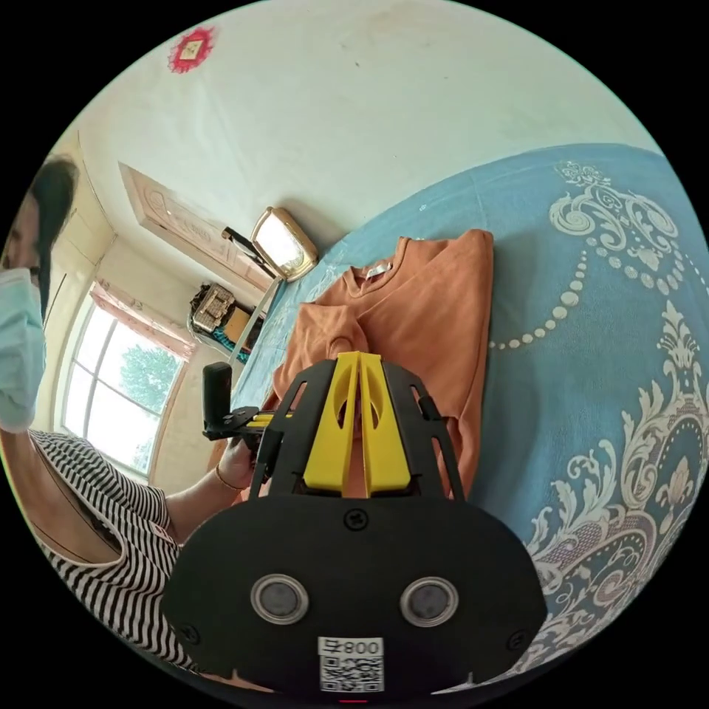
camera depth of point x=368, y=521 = 4.5 centimeters
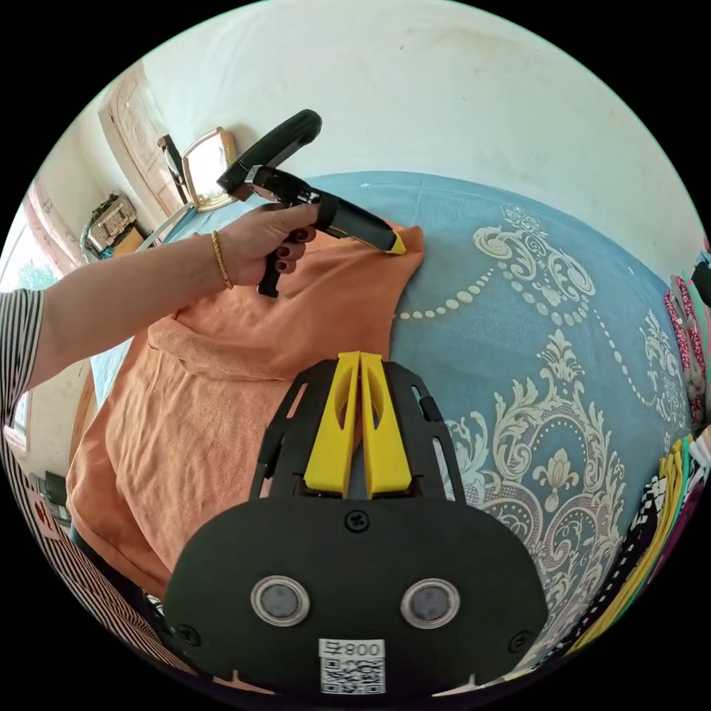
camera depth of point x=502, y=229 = 33.2 centimeters
